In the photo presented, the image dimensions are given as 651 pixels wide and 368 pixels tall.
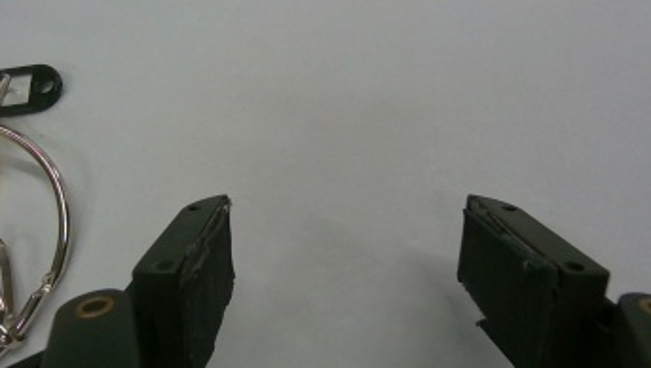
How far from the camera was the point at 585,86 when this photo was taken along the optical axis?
0.498ft

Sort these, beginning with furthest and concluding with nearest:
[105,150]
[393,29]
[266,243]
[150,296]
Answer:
1. [393,29]
2. [105,150]
3. [266,243]
4. [150,296]

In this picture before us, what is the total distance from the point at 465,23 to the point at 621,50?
0.188 ft

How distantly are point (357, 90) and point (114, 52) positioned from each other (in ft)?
0.348

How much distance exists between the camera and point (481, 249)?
0.283ft

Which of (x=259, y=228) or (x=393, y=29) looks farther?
(x=393, y=29)

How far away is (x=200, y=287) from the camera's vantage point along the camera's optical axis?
0.237 feet

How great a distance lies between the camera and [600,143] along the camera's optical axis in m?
0.140

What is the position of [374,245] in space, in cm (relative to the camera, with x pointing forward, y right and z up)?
(12.5, 1.5, -1.9)

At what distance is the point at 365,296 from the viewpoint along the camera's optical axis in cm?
11.8

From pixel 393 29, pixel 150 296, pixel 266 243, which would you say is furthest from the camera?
pixel 393 29

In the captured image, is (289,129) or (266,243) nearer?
(266,243)

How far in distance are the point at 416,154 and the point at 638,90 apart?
0.083 meters

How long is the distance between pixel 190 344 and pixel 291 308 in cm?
5.4

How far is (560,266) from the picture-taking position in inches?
2.61

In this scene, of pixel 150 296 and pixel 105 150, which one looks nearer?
pixel 150 296

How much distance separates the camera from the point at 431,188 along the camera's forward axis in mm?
134

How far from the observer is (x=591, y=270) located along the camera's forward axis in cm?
6.5

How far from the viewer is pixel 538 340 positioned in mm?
69

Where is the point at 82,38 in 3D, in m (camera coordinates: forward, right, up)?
(0.181, -0.108, 0.064)

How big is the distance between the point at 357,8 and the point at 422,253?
112 mm

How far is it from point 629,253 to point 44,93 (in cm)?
21.1

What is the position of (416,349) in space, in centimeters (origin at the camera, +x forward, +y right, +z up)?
(11.0, 2.4, -4.5)
